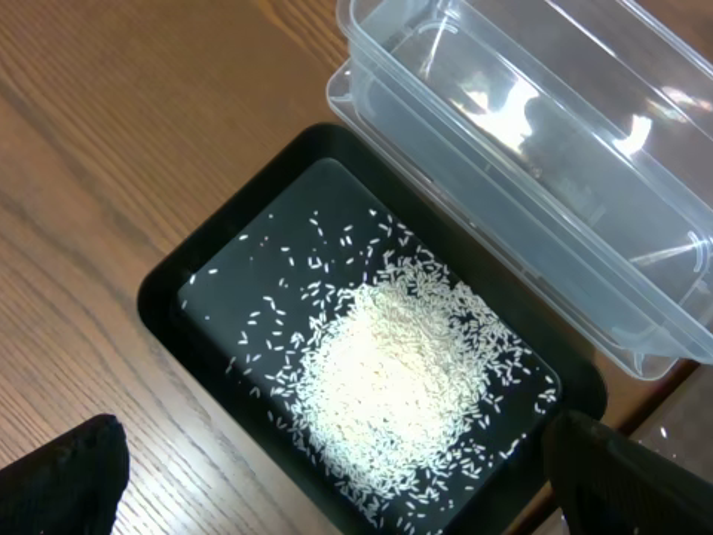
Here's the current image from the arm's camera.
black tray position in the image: column 189, row 283
